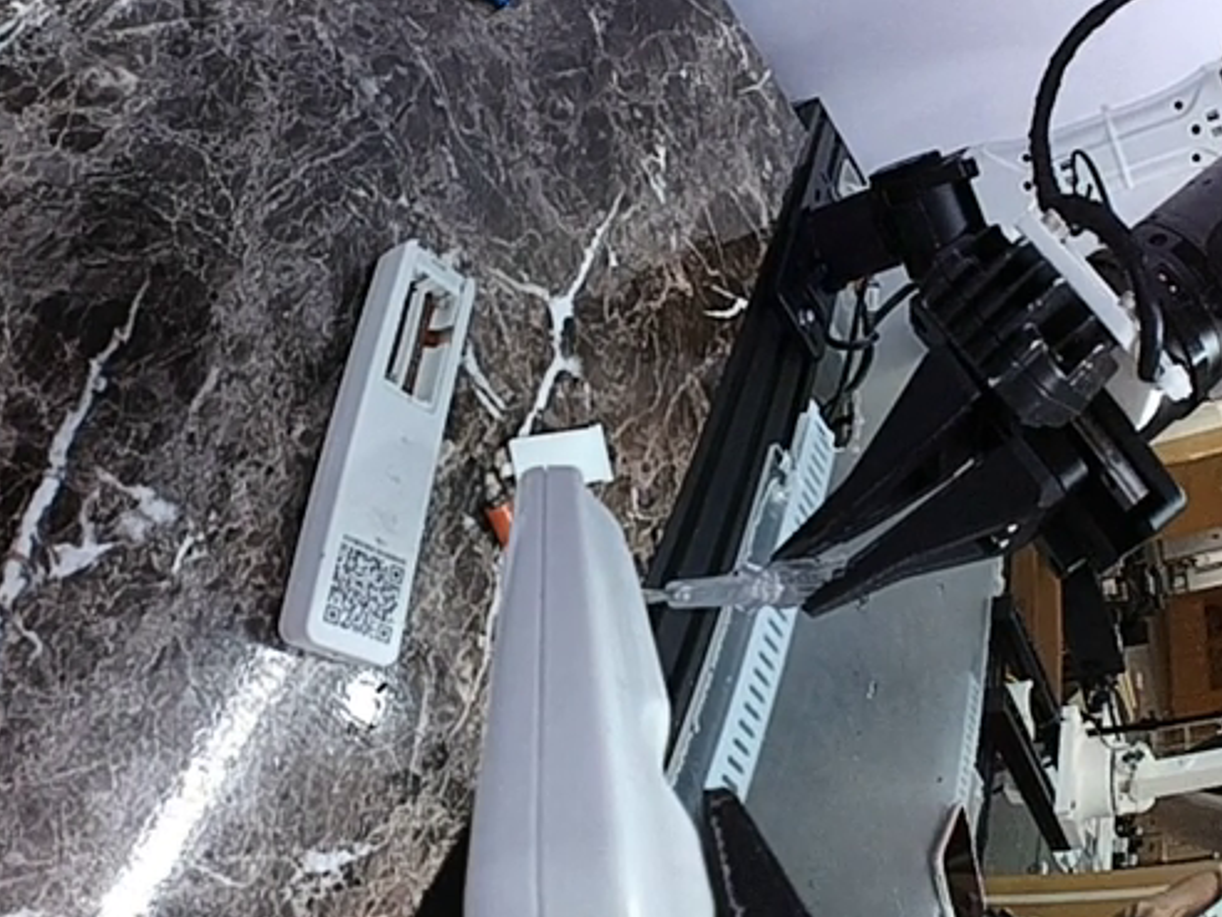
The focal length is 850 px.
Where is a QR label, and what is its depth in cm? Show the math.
Pixel: (368, 577)
Endpoints: (355, 632), (374, 549)
Span in the image = √((374 - 355)² + (632 - 549)²) = 85 px
Physical span ≈ 2.7 cm
Distance = focal length · physical span / span in the image = 850 · 2.7 / 85 = 27.0 cm
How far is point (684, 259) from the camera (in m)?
0.494
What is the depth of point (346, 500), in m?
0.255
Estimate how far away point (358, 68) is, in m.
0.331
